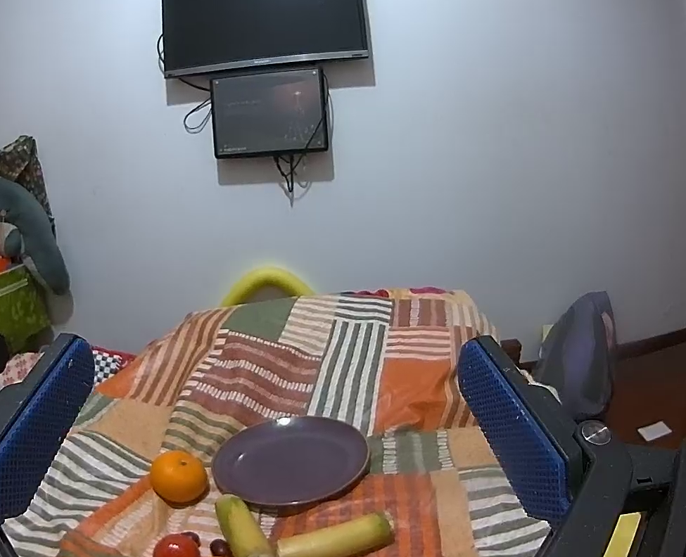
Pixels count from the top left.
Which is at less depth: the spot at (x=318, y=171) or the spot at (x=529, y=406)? The spot at (x=529, y=406)
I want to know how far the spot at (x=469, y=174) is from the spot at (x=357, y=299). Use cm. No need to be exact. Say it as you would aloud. Eighty-four centimetres
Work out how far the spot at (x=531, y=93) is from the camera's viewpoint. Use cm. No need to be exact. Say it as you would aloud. One hundred forty-three centimetres
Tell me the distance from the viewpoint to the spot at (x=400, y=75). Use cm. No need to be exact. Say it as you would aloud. One hundred forty-one centimetres
